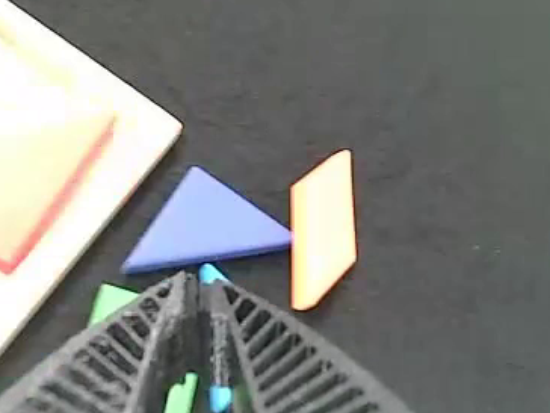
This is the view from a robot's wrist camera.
Query: Please tell me the depth of the blue triangle at (200, 226) as seen from the camera.
Result: Approx. 24 cm
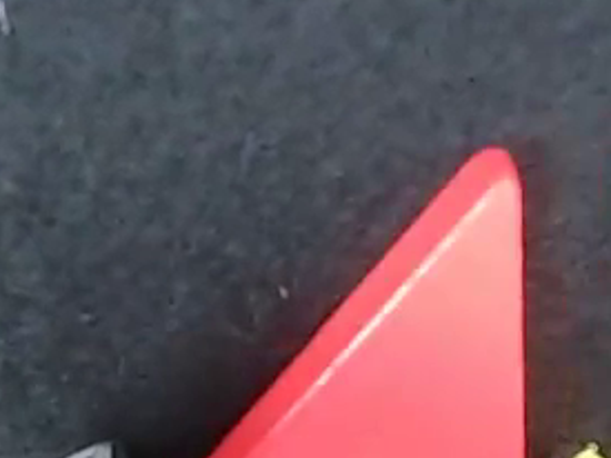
Query: Please tell me the depth of pixel (403, 321) as seen from the camera.
Result: Approx. 11 cm
